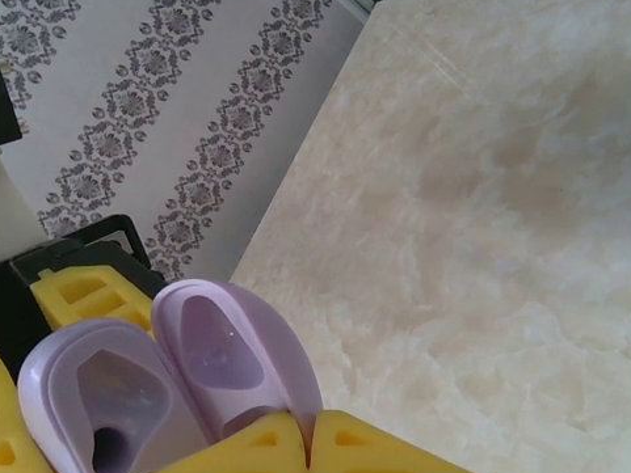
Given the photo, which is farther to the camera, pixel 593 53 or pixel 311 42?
pixel 311 42

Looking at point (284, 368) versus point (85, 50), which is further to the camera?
point (85, 50)

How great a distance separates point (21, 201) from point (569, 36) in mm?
391

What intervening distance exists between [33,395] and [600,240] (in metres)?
0.306

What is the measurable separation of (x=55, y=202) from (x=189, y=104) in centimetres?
21.0

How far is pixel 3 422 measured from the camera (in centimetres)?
9.5

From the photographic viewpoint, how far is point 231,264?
0.755 meters

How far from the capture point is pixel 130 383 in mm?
90

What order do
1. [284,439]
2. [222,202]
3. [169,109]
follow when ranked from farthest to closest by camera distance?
[222,202], [169,109], [284,439]

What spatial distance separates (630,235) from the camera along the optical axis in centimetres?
28.8

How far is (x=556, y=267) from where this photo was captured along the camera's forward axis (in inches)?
12.40

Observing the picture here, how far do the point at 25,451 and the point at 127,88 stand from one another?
62.6 centimetres

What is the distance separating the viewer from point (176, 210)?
0.702 metres

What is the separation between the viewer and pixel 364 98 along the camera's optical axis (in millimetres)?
607

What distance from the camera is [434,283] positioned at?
38.9 centimetres

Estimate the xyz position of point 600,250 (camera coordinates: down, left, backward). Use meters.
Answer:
(0.008, -0.164, -0.298)

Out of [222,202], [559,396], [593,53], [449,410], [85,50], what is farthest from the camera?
[222,202]

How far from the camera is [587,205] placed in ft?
1.040

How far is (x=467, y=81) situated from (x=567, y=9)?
0.307ft

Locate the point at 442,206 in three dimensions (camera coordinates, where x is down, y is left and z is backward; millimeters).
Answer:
(-24, -103, -419)

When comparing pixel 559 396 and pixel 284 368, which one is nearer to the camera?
pixel 284 368

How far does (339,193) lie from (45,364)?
1.599 feet

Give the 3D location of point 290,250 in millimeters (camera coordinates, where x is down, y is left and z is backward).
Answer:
(16, 28, -585)
